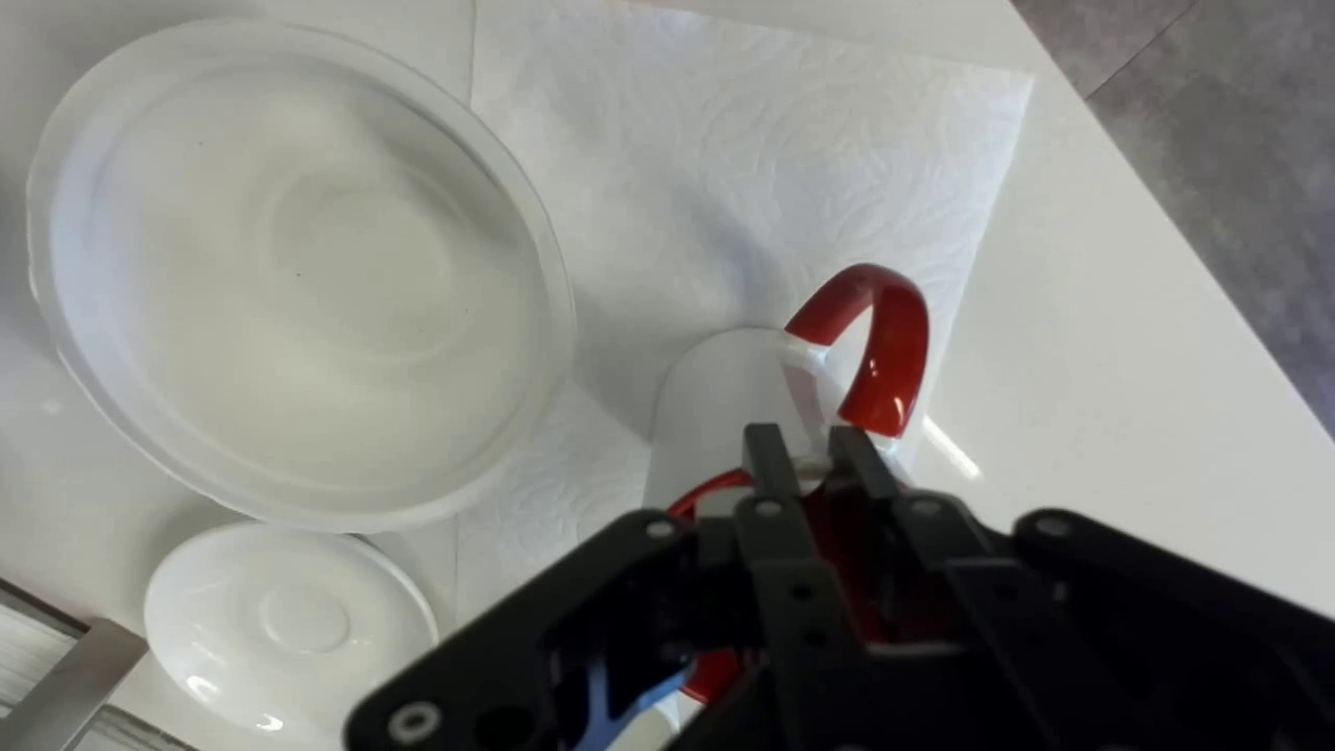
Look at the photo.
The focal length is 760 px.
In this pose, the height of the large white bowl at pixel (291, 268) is 56 mm.
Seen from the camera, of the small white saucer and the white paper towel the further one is the small white saucer.
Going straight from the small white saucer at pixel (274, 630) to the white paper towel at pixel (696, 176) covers 264 mm.
